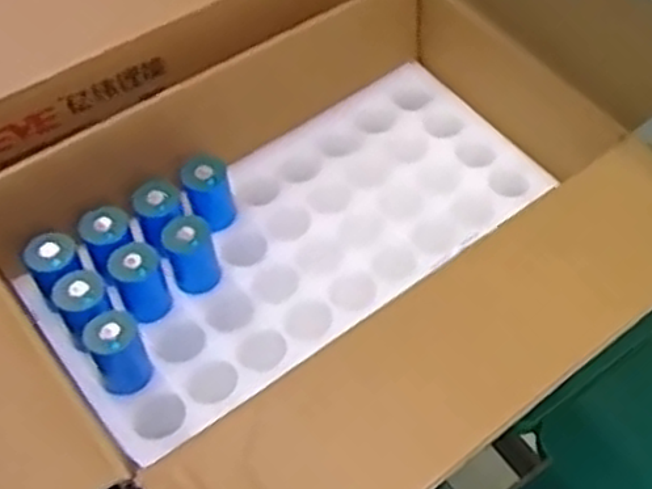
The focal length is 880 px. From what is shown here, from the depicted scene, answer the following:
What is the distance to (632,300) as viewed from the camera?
22.66 inches

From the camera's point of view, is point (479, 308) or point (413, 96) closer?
point (479, 308)

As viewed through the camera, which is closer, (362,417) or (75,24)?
(362,417)

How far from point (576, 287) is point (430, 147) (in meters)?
0.322

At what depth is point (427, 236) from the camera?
83.1 cm

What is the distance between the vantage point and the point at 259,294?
0.801m

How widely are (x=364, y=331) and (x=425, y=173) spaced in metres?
0.289

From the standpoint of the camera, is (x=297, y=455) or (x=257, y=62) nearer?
(x=297, y=455)

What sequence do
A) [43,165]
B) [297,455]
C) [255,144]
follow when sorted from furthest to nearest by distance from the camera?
[255,144], [43,165], [297,455]

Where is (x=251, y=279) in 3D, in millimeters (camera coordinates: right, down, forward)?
(-66, 32, 808)

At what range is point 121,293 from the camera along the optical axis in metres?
0.776

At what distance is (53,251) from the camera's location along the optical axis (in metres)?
0.756

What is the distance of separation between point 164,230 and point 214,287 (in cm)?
6.9

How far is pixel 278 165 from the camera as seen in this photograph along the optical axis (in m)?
0.882

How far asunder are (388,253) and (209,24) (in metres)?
0.279

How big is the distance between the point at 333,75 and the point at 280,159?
0.100 metres

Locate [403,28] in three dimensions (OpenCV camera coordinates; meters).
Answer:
(0.079, -0.220, 0.892)

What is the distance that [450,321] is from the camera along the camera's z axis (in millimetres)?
595

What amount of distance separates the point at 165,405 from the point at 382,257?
23.2 cm

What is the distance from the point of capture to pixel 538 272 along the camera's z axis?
61.2 cm

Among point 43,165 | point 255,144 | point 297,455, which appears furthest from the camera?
point 255,144

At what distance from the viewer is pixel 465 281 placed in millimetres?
621

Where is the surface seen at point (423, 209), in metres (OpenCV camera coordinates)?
(0.094, -0.034, 0.847)
